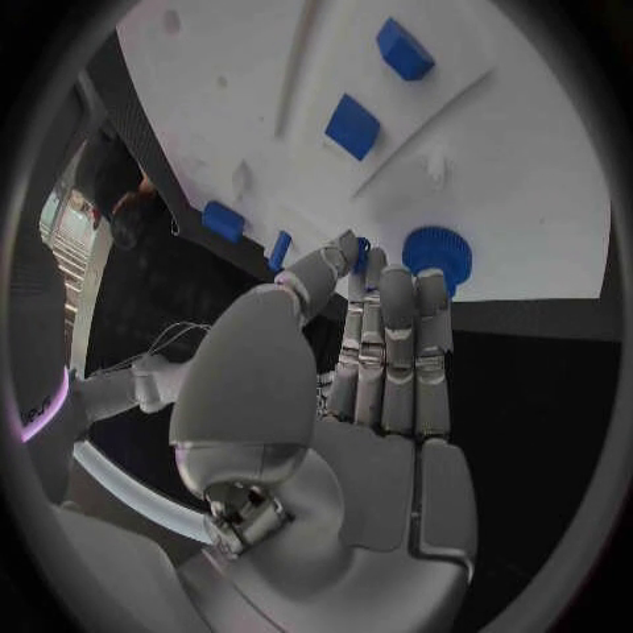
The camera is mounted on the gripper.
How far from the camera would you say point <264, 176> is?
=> 5.5 in
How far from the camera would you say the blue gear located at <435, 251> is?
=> 4.4 in
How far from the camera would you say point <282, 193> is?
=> 6.1 in
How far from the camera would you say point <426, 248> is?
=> 4.5 in
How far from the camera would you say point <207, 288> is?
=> 44.0 in
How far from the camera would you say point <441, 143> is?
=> 2.4 in
